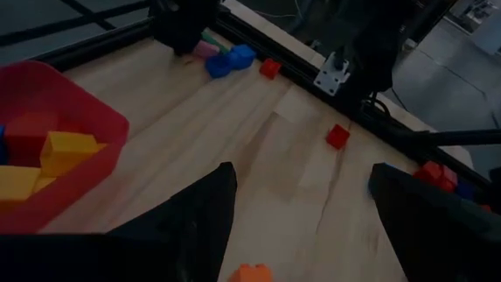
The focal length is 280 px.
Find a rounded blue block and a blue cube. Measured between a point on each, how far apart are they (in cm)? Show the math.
Rounded blue block: pixel (219, 65), depth ≈ 48.3 cm
Blue cube: pixel (241, 55), depth ≈ 51.5 cm
Gap in the image plane ≈ 4.2 cm
Depth gap = 51.5 − 48.3 = 3.2 cm
Distance = √(gap in the image plane² + depth gap²) = √(4.2² + 3.2²) = 5.3 cm
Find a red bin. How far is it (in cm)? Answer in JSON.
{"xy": [38, 90], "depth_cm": 28.7}
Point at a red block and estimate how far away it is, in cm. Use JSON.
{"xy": [338, 135], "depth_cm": 49.5}
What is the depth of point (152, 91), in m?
0.407
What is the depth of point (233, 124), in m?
0.433
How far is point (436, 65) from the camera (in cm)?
381.9
